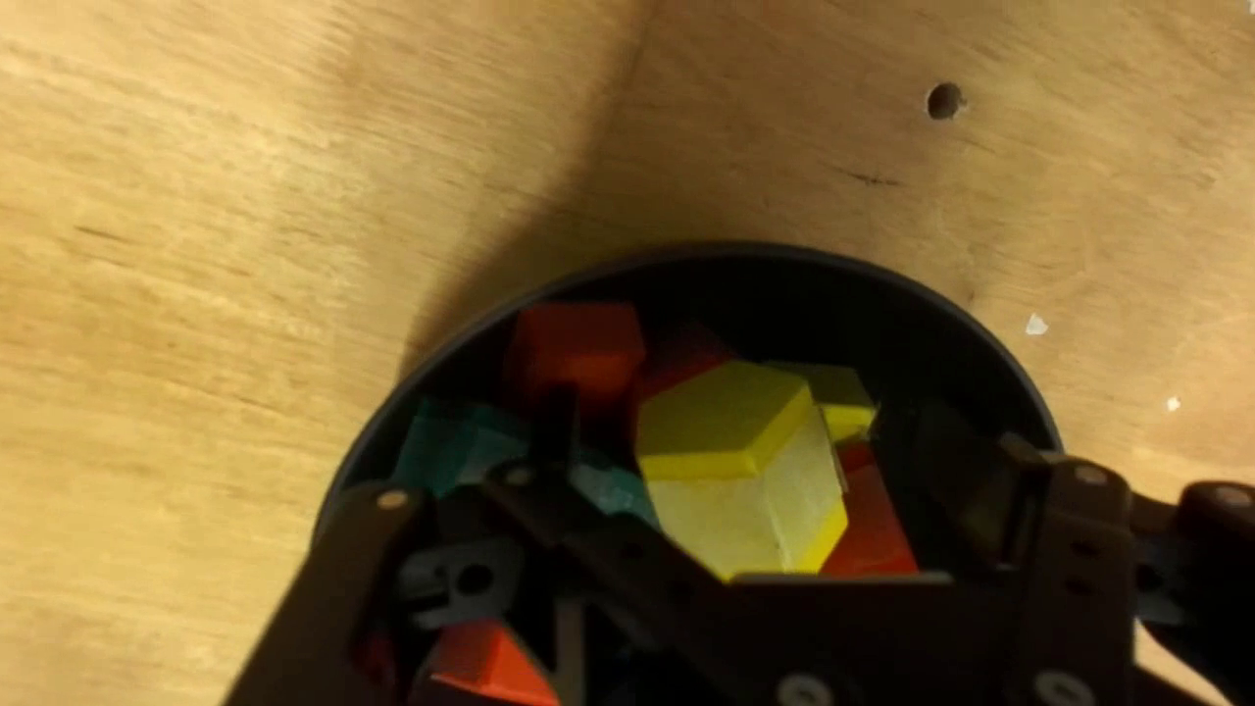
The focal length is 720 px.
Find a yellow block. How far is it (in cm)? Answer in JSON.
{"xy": [717, 425], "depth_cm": 15.1}
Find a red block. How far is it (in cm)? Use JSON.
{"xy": [577, 346], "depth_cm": 16.5}
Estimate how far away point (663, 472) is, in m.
0.148
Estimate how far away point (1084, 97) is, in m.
0.195
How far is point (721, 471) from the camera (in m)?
0.144
